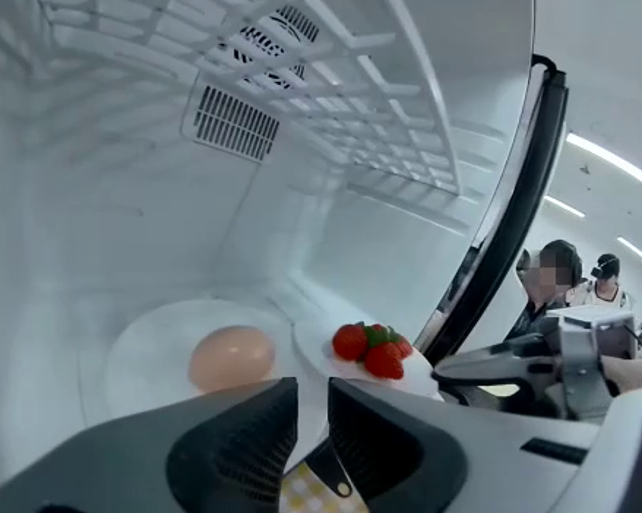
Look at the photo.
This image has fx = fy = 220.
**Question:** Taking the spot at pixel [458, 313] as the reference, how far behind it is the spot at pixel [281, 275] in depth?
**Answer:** 8.0 cm

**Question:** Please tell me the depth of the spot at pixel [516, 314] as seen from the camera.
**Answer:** 23.5 cm

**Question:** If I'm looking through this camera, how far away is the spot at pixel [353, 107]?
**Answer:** 14.1 cm

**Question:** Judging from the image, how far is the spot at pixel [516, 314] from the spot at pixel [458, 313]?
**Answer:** 8.7 cm

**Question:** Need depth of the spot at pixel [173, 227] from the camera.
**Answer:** 19.1 cm

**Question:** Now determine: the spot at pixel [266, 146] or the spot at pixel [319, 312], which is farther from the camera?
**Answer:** The spot at pixel [319, 312]

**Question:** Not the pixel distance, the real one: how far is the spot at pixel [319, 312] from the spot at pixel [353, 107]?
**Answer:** 23.7 cm

